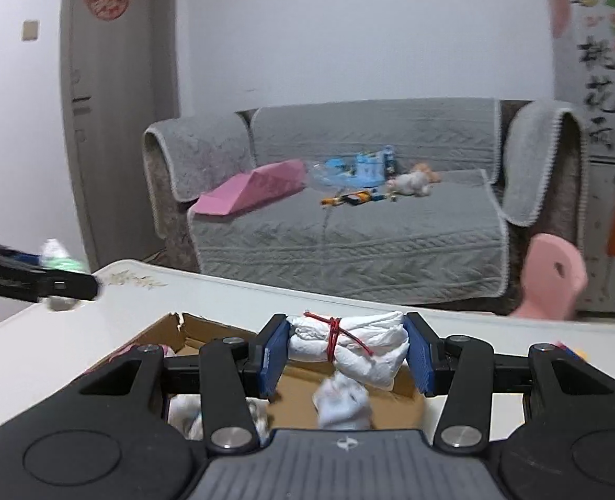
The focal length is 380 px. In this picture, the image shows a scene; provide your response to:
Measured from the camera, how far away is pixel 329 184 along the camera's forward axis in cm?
152.0

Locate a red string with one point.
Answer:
(332, 339)

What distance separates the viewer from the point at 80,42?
59.91 inches

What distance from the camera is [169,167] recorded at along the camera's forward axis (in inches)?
58.03

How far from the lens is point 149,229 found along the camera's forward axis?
2178mm

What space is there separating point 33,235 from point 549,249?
185.3 cm

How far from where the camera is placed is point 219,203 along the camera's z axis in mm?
1441

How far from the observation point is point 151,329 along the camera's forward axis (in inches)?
17.57

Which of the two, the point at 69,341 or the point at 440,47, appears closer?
the point at 69,341

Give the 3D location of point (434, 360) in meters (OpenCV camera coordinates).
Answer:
(0.033, 0.030, 0.097)

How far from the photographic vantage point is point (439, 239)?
109.2 centimetres

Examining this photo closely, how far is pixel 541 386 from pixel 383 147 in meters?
1.642

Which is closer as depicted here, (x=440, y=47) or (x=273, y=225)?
(x=273, y=225)

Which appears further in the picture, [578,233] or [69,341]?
[578,233]

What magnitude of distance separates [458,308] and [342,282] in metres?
0.384

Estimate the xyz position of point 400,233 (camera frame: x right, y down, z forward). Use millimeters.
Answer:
(276, -49, 1147)

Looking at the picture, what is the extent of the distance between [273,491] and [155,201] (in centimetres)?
172.1

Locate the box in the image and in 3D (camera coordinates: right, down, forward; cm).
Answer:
[155, 332], at (-18.8, 10.2, 45.1)

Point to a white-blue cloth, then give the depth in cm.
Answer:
(343, 403), 30.3 cm

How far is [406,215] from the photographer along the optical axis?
1.206 metres
